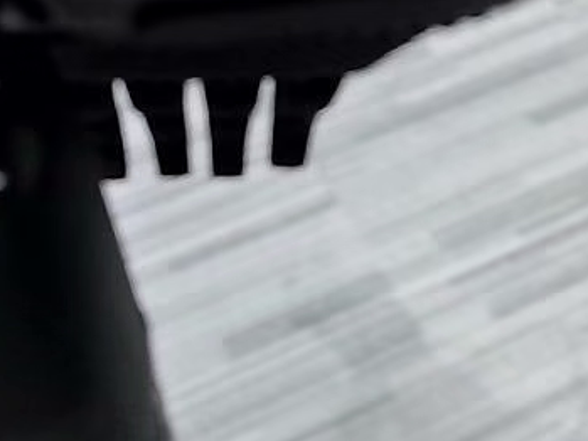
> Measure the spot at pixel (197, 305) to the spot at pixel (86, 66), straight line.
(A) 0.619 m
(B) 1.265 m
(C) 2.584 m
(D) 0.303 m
A
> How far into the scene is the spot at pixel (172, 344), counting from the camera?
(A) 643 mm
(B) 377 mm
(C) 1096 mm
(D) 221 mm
A
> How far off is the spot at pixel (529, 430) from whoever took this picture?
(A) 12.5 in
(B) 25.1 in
B
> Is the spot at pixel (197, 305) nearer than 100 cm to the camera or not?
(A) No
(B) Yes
B
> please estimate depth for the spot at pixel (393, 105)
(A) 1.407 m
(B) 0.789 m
B
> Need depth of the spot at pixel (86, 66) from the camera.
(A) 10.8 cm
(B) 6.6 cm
B
